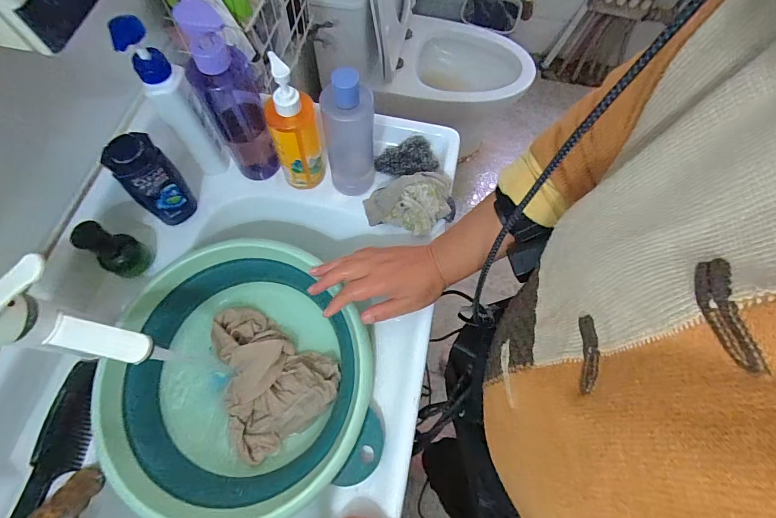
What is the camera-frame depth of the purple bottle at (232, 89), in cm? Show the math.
Edges: (178, 1), (276, 172)
Physical span across the view ≈ 25.2 cm
Span in pixels = √((276 - 178)² + (172 - 1)²) = 197 px
Focal length ≈ 390 px
Depth = focal length × physical span / span in pixels = 390 × 25.2 / 197 = 49.9 cm
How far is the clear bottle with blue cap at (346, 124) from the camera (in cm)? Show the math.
Edges: (342, 67), (355, 195)
Physical span across the view ≈ 16.5 cm
Span in pixels = √((355 - 342)² + (195 - 67)²) = 129 px
Depth = focal length × physical span / span in pixels = 390 × 16.5 / 129 = 49.9 cm
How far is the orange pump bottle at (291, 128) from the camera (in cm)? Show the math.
Edges: (271, 50), (302, 189)
Physical span across the view ≈ 18.6 cm
Span in pixels = √((302 - 271)² + (189 - 50)²) = 142 px
Depth = focal length × physical span / span in pixels = 390 × 18.6 / 142 = 51.1 cm
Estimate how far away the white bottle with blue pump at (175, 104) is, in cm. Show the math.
Edges: (118, 15), (224, 172)
Physical span across the view ≈ 23.3 cm
Span in pixels = √((224 - 118)² + (172 - 15)²) = 189 px
Depth = focal length × physical span / span in pixels = 390 × 23.3 / 189 = 48.1 cm
